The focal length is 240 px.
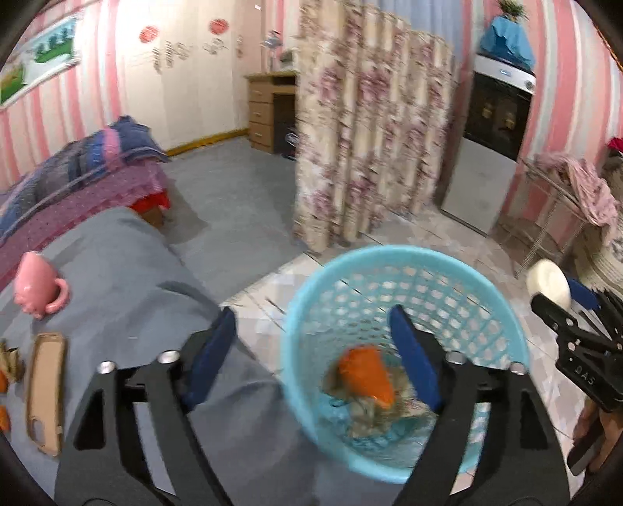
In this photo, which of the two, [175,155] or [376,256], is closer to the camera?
[376,256]

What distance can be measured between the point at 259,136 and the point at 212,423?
2226 mm

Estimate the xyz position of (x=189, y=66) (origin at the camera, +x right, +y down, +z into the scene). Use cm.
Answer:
(-120.9, -180.3, 165.5)

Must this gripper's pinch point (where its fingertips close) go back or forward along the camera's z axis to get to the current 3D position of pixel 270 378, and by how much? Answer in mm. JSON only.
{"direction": "forward", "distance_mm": 55}

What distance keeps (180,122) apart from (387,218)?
2.19 meters

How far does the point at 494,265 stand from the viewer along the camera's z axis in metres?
0.98

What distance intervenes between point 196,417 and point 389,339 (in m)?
0.31

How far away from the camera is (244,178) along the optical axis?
5.271 ft

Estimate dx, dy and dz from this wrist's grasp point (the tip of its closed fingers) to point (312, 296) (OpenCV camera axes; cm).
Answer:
(0.1, 1.1, 9.4)

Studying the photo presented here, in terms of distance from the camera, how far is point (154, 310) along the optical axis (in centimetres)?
20.0

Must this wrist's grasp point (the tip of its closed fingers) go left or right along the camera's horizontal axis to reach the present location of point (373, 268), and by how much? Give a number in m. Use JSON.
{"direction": "right", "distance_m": 0.074}

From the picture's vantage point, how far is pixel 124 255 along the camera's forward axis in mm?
256

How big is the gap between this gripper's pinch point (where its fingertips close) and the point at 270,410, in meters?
0.09

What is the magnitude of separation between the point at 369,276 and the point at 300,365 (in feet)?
0.47

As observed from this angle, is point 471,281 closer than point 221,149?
Yes

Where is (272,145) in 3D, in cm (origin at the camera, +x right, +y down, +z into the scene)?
(-33.1, -88.1, 192.5)

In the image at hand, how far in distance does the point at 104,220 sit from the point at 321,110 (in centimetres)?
59.5

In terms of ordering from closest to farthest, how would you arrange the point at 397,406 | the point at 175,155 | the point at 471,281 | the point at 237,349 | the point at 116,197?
the point at 237,349 → the point at 471,281 → the point at 397,406 → the point at 116,197 → the point at 175,155

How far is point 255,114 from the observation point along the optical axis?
6.182 ft

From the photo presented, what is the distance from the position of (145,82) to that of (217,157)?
45.05 inches

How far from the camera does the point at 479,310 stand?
23.4 centimetres

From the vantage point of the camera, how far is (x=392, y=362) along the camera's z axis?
375 millimetres

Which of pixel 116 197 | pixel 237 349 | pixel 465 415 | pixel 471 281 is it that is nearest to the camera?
pixel 465 415

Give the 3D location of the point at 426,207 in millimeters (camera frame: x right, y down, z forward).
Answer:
(724, -253, 1384)

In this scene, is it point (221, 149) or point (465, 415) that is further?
point (221, 149)

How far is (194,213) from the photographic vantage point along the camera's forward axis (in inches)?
49.64

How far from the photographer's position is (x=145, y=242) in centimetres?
29.0
